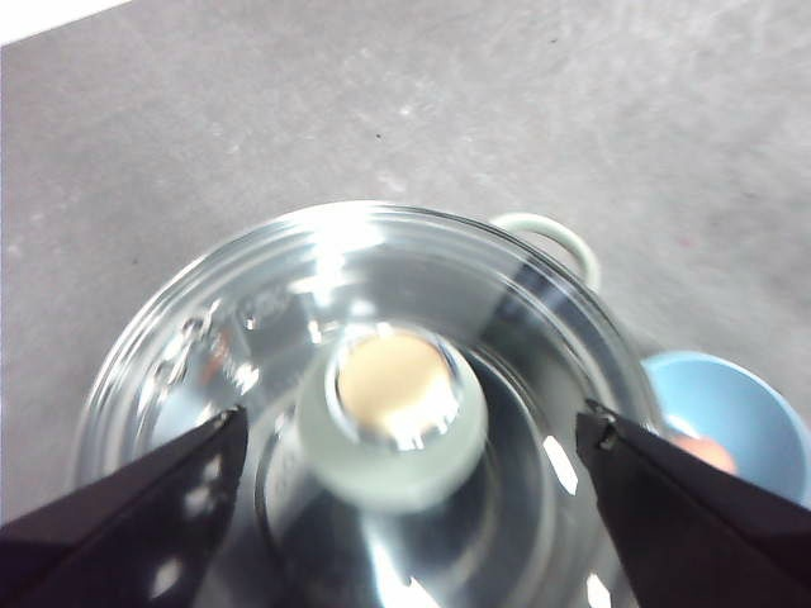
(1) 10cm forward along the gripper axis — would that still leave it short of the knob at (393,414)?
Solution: No
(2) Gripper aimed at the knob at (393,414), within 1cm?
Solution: No
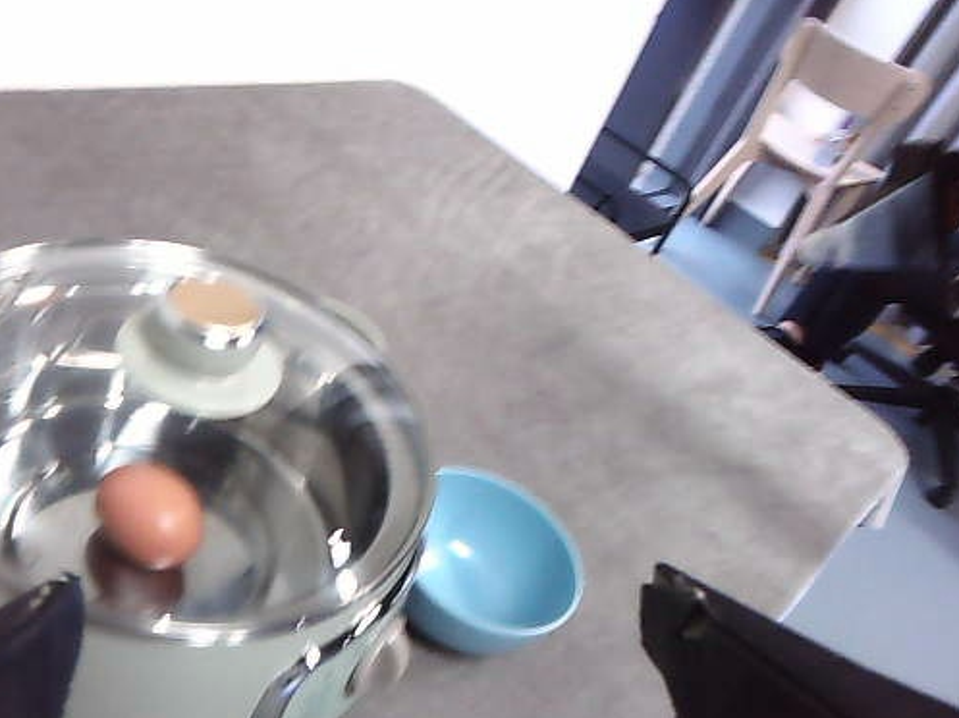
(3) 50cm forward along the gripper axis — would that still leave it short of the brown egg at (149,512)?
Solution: No
